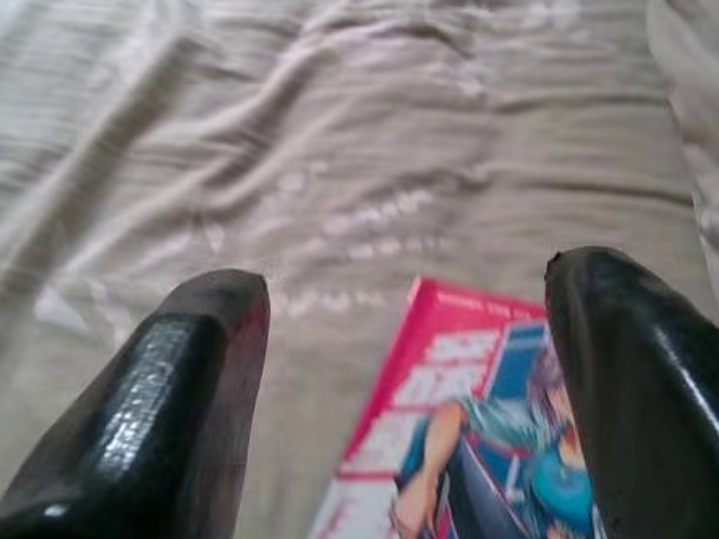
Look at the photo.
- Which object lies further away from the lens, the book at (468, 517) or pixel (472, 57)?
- Checking the book at (468, 517) against pixel (472, 57), the farther from the camera turns out to be pixel (472, 57).
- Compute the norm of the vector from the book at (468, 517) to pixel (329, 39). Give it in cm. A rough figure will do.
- Pixel (329, 39) lies at a distance from the book at (468, 517) of about 37 centimetres.
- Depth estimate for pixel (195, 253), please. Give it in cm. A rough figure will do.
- The distance between the lens and pixel (195, 253) is 39 centimetres.
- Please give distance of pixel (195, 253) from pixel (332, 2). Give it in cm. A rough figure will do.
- The distance from pixel (195, 253) to pixel (332, 2) is 26 centimetres.
